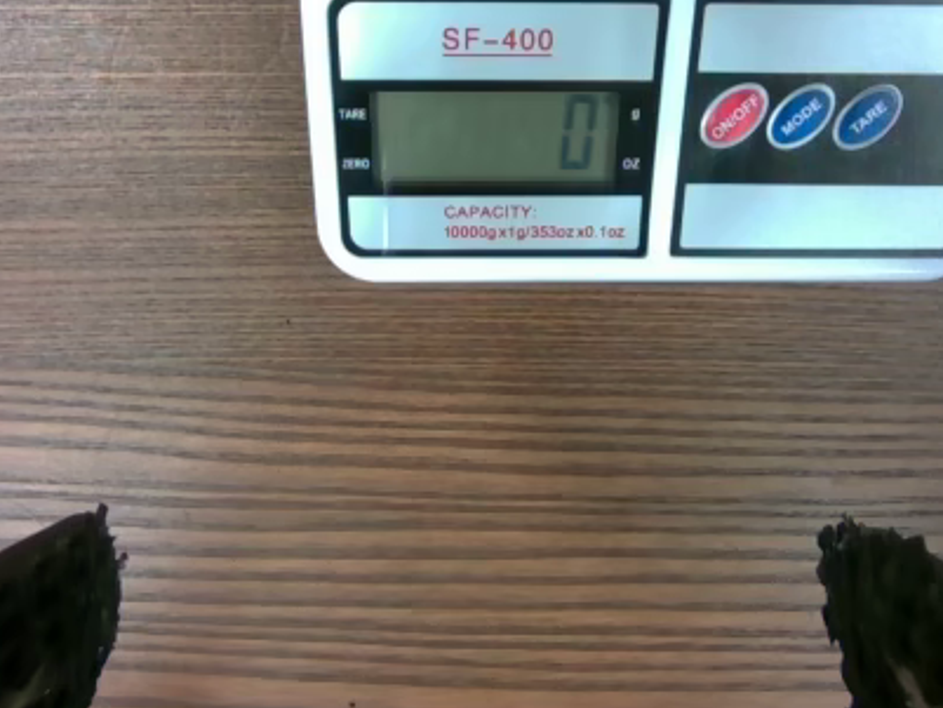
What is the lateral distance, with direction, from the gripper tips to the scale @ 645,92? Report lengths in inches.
right by 1.3 inches

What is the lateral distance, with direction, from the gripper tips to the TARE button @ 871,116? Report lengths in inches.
right by 3.2 inches

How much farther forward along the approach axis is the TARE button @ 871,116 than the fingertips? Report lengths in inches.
roughly 3.6 inches

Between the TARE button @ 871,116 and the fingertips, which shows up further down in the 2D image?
the fingertips

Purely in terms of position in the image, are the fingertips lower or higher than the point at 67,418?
lower

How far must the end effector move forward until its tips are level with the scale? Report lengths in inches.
roughly 3.5 inches

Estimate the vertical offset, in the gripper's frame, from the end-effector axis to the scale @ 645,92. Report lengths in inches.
up by 1.6 inches

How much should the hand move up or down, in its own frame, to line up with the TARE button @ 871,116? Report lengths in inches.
up by 1.4 inches

